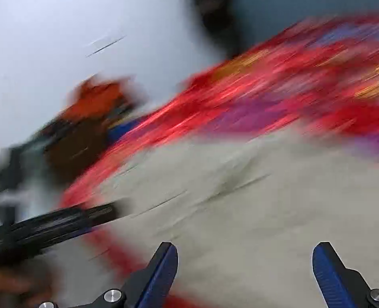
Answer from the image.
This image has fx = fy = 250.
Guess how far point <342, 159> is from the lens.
24.7 centimetres
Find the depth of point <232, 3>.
232.3 centimetres
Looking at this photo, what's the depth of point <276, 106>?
43.8 centimetres
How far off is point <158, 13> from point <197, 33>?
48.5 centimetres
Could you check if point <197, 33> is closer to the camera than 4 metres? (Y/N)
Y
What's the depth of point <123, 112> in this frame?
170.5 centimetres
